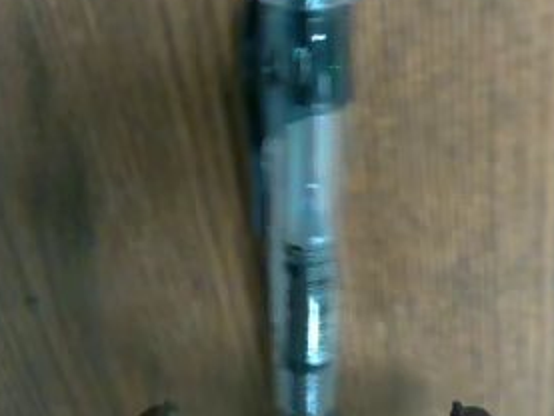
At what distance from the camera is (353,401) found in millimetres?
120

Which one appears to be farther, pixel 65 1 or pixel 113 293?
pixel 113 293

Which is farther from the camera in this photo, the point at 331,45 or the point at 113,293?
the point at 113,293

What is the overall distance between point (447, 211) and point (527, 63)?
0.025 metres

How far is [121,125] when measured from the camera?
103 mm

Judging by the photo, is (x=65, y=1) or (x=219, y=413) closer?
(x=65, y=1)

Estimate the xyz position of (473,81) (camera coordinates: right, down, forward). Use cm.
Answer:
(2.7, -1.7, 8.6)

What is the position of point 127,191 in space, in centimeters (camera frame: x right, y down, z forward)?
(-2.4, -0.3, 10.9)

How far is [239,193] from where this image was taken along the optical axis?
0.104m

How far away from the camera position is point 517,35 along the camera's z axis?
0.082 metres

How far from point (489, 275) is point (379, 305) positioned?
19 mm

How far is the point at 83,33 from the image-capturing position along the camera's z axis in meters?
0.097

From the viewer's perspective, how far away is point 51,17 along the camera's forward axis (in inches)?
3.80

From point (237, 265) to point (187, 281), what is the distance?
0.034 ft

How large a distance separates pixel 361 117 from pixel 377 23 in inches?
0.54

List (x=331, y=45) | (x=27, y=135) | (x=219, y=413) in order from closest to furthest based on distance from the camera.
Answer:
(x=331, y=45) → (x=27, y=135) → (x=219, y=413)

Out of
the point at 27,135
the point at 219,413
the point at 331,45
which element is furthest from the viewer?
the point at 219,413

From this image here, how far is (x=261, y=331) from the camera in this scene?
4.64 inches

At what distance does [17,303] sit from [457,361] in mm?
83

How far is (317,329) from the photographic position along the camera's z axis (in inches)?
4.12

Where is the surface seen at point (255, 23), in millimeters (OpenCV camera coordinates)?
(-3, -25, 87)

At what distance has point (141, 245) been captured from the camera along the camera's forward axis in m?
0.114

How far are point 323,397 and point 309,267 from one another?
3.0 centimetres
